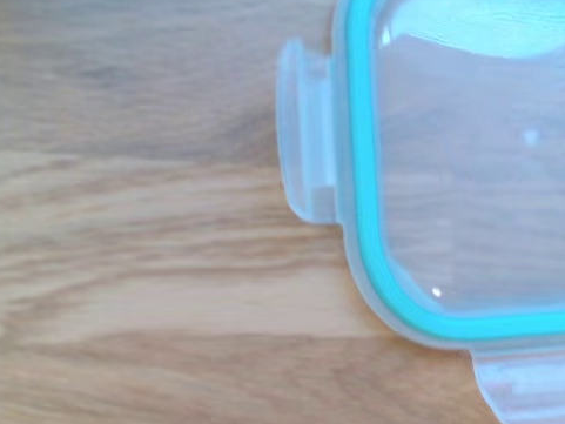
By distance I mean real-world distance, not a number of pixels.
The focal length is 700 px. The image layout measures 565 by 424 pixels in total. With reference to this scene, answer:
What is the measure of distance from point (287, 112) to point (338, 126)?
17 mm

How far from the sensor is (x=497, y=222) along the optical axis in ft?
0.763

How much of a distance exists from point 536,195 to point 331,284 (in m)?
0.079

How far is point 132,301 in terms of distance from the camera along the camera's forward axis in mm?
199

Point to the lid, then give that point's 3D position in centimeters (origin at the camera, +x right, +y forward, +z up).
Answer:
(504,150), at (7.4, 23.5, 2.0)

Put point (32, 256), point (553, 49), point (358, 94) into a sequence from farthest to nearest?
point (553, 49) > point (358, 94) > point (32, 256)

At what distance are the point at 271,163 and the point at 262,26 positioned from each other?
0.042 m

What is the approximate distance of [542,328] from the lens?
0.222 metres

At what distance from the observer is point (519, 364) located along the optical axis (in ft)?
0.730

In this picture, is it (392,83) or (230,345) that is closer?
(230,345)

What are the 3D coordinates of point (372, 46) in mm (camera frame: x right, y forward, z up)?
(28, 223, 52)

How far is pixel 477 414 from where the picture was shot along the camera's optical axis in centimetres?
22.5

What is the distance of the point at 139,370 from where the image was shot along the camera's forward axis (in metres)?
0.198

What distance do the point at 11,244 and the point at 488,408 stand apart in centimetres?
15.4

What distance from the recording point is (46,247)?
195mm

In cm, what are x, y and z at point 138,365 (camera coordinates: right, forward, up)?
(-4.1, 19.8, -4.3)

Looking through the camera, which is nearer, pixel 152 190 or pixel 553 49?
pixel 152 190

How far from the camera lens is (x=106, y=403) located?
0.639ft
